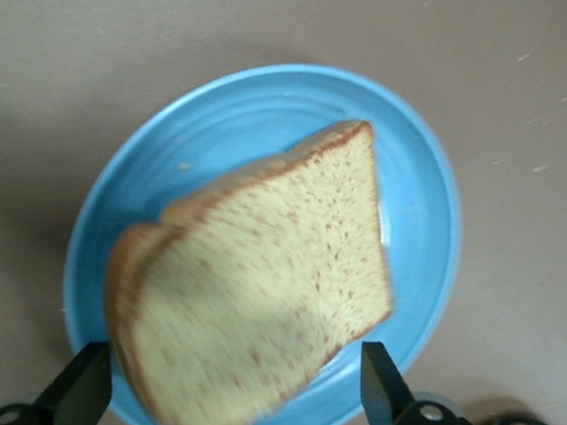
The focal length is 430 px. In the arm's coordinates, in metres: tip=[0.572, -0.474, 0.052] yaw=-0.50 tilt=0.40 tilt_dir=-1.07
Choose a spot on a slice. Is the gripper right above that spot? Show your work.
Slice: pixel (234, 295)
Where the gripper would land: (228, 333)
Gap right in the picture ≈ 0.004 m
Gap up in the picture ≈ 0.015 m
Picture right, in the arm's axes = (cos(yaw), sin(yaw)) = (cos(-0.50), sin(-0.50)) = (0.878, -0.479)
Picture up, in the arm's axes = (-sin(yaw), cos(yaw)) = (0.479, 0.878)
Move = gap right × picture right + gap up × picture up = 0.004 × (0.878, -0.479) + 0.015 × (0.479, 0.878) = (0.011, 0.011) m
New position = tip + move = (0.572, -0.474) + (0.011, 0.011) = (0.583, -0.463) m
Length of the move = √(0.011² + 0.011²) = 0.016 m
Lined up (within 0.02 m)? 0.016 < 0.02, so yes
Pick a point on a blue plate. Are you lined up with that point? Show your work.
Blue plate: pixel (246, 116)
Where the gripper would land: (228, 333)
Gap right in the picture ≈ 0.023 m
Gap up in the picture ≈ 0.082 m
Picture right, in the arm's axes = (cos(yaw), sin(yaw)) = (cos(-0.50), sin(-0.50)) = (0.878, -0.479)
Picture up, in the arm's axes = (-sin(yaw), cos(yaw)) = (0.479, 0.878)
Move = gap right × picture right + gap up × picture up = 0.023 × (0.878, -0.479) + 0.082 × (0.479, 0.878) = (0.059, 0.061) m
New position = tip + move = (0.572, -0.474) + (0.059, 0.061) = (0.631, -0.413) m
Length of the move = √(0.059² + 0.061²) = 0.085 m
Lined up (within 0.02 m)? 0.085 ≥ 0.02, so no
